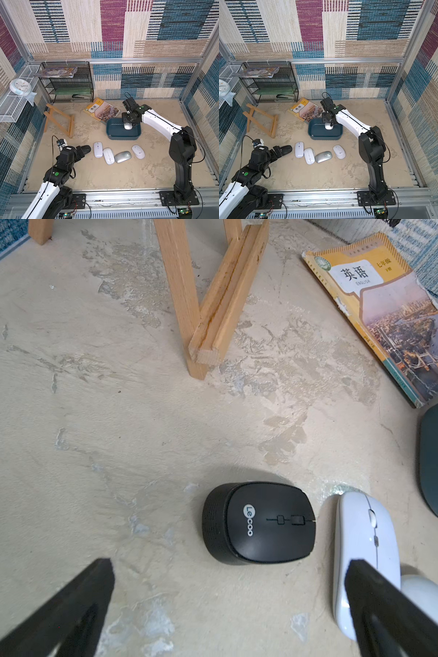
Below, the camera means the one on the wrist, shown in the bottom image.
[request] What is the Euclidean distance from the gripper fingertips to the black mouse at 259,522? Tell me briefly.
[reply] 3.4 in.
